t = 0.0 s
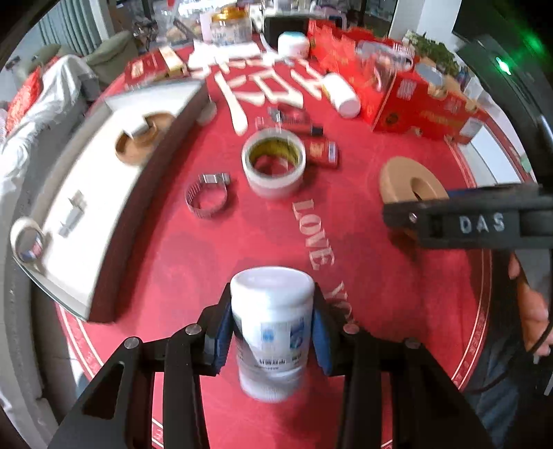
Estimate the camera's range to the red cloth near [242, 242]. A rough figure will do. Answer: ~6 inches
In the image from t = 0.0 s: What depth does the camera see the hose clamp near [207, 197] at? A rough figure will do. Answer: ~7 inches
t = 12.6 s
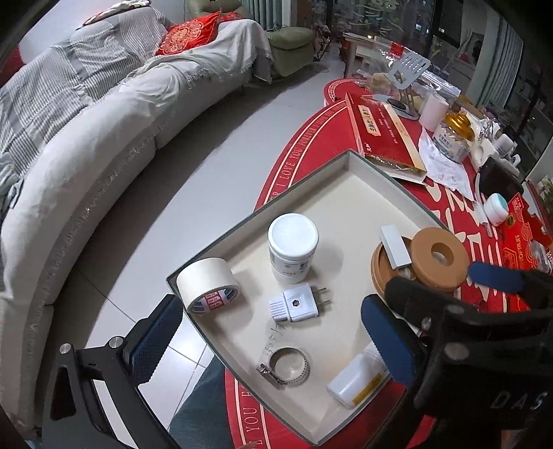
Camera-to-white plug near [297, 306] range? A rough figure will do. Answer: ~7 inches
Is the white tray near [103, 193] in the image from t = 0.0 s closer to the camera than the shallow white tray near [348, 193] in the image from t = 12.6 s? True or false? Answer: true
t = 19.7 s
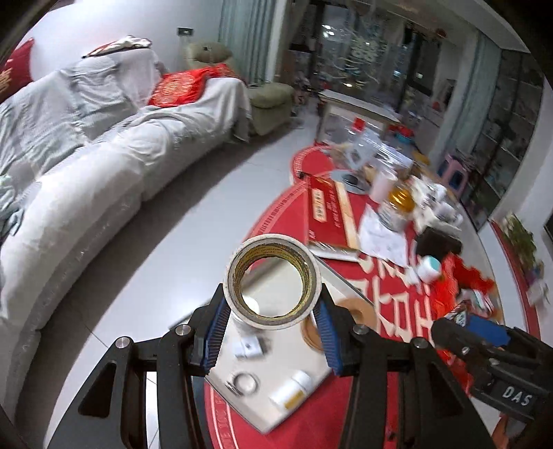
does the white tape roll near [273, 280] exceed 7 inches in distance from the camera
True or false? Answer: true
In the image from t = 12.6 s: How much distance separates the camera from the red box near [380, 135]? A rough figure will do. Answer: ~12 inches
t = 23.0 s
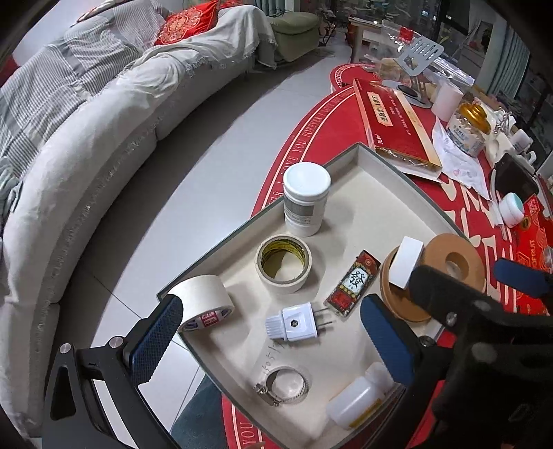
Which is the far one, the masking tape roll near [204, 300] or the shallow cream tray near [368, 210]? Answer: the shallow cream tray
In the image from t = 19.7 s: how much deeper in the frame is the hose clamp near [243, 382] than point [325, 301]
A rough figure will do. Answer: ~6 inches
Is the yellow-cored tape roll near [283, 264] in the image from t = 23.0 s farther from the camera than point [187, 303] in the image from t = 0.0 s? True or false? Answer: true
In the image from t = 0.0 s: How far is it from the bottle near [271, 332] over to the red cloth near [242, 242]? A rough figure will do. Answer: ~4 inches
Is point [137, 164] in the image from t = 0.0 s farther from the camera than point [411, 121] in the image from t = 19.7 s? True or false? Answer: false
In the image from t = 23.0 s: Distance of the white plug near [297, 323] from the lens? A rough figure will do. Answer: ~6 inches
